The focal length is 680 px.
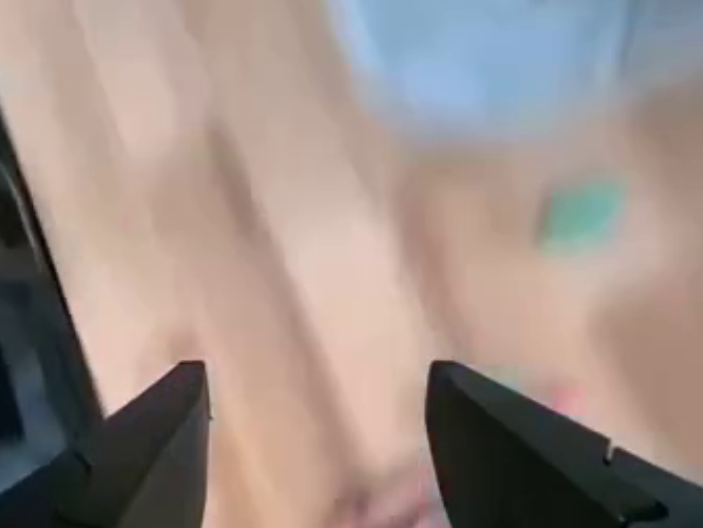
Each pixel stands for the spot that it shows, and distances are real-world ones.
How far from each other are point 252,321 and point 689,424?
0.150 meters

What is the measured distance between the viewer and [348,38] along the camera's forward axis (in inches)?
10.15

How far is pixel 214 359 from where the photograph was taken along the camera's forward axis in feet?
0.857

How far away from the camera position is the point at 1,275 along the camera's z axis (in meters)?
0.244

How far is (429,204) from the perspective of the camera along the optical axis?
248 mm

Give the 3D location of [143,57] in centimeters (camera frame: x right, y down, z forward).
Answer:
(-8.8, -8.7, 27.8)

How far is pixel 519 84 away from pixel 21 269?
0.199 m

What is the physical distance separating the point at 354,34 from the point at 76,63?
0.408 feet

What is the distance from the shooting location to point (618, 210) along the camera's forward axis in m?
0.235

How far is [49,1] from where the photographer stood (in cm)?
29.0

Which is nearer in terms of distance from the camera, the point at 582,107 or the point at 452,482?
the point at 452,482

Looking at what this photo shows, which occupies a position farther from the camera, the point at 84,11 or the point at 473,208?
the point at 84,11

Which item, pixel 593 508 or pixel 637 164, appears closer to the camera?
pixel 593 508

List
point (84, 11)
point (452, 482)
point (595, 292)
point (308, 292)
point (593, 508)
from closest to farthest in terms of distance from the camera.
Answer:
point (593, 508) < point (452, 482) < point (595, 292) < point (308, 292) < point (84, 11)

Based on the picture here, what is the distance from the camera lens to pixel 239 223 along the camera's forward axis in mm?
263

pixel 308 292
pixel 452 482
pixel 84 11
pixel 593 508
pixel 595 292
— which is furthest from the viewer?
pixel 84 11

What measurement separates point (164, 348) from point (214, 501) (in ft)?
0.206

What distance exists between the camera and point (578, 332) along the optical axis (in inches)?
9.26

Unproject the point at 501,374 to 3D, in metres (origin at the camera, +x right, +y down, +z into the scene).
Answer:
(0.050, 0.038, 0.239)

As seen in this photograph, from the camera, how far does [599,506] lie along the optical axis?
0.214 ft

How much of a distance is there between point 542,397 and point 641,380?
30 millimetres

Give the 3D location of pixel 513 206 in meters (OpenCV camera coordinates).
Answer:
(0.055, -0.020, 0.242)
